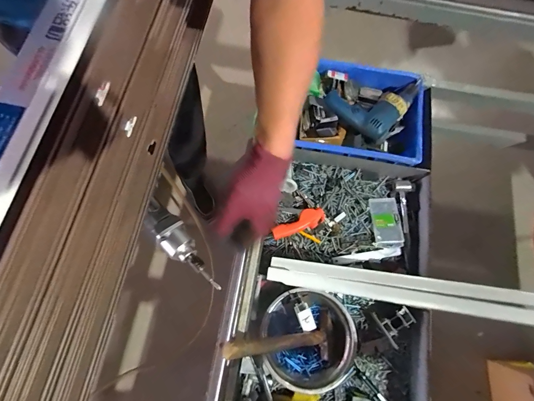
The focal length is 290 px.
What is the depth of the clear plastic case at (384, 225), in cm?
74.5
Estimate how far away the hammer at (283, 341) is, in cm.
55.1
